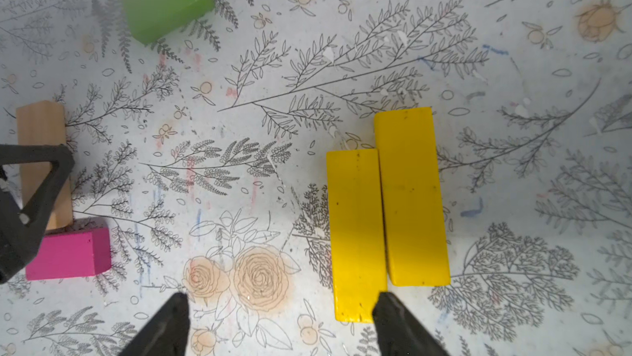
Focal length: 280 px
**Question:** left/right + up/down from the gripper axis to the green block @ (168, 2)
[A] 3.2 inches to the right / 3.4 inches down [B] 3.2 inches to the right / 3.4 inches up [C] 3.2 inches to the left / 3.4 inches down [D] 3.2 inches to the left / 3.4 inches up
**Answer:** [D]

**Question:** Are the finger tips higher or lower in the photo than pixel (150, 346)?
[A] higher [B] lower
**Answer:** [A]

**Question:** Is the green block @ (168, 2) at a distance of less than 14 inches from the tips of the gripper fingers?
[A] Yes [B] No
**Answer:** [A]

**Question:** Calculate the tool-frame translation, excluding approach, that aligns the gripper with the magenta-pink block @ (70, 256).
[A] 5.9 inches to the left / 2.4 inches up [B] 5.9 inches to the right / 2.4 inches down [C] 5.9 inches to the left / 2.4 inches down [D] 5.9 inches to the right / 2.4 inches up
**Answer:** [C]

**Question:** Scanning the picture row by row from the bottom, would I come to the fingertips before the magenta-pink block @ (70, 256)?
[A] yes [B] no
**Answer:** [A]

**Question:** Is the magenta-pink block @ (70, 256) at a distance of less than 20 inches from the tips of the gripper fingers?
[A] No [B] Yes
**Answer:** [B]

